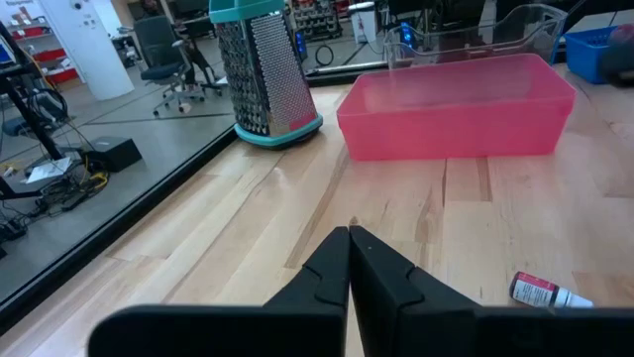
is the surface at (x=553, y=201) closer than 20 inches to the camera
yep
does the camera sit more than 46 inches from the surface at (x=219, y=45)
nope
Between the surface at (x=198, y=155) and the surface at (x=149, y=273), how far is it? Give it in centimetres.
23.6 centimetres
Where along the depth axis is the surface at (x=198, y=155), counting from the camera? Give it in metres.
0.509 metres
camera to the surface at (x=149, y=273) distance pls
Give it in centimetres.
31.6 centimetres
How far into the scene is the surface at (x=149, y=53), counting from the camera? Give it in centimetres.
341.6 centimetres
